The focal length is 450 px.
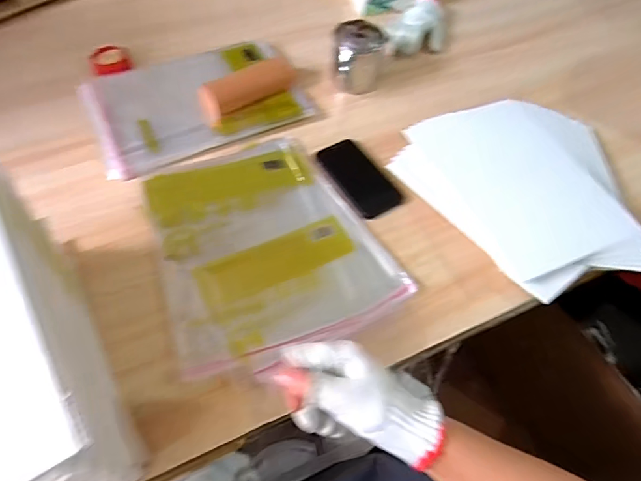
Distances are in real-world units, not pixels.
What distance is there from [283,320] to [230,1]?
0.781 metres

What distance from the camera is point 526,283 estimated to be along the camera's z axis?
1.947 ft

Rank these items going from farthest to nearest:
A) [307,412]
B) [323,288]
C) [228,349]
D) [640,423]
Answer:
[640,423] > [323,288] > [228,349] > [307,412]

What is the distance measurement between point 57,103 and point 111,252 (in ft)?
1.808

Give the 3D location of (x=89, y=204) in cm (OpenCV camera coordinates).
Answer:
(-32.4, -5.1, 63.0)

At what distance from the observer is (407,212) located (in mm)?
652

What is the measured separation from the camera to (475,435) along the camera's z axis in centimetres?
35.3

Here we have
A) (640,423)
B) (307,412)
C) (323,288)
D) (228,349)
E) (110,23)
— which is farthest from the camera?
(110,23)

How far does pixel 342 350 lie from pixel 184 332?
0.822 ft

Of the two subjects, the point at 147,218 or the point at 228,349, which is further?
the point at 147,218

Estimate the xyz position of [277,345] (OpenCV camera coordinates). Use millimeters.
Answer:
(-52, 124, 534)

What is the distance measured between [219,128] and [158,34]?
429 millimetres

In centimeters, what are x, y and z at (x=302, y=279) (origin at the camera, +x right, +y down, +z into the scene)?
(-2.4, 5.2, 59.8)

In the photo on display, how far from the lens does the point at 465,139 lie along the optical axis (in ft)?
2.270

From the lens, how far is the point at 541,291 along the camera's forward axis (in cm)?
57.9

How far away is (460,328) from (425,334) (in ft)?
0.168

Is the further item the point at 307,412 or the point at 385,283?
the point at 385,283

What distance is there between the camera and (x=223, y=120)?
0.723m

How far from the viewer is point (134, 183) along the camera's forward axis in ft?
2.173

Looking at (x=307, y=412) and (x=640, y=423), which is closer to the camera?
(x=307, y=412)

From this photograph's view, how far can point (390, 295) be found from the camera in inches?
23.11

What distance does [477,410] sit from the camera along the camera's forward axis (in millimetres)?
1308

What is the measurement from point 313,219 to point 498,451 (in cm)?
38.9
